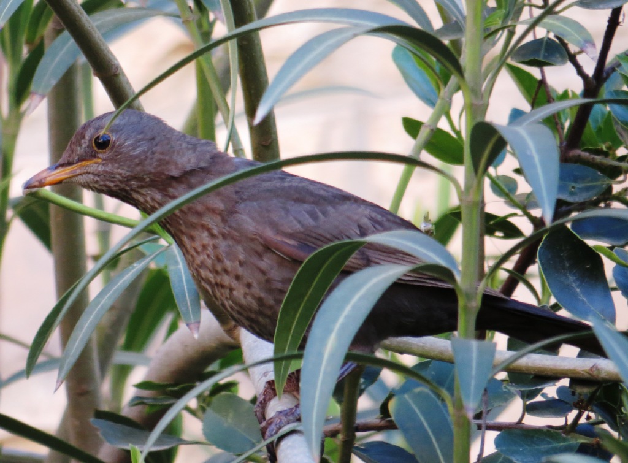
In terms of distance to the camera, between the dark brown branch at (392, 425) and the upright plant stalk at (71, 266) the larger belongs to the upright plant stalk.
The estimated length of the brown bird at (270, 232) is 24.0 centimetres.
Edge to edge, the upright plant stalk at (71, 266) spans 1.3 centimetres.
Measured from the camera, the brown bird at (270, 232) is 47.3 centimetres away.
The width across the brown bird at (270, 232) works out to 6.6 centimetres.
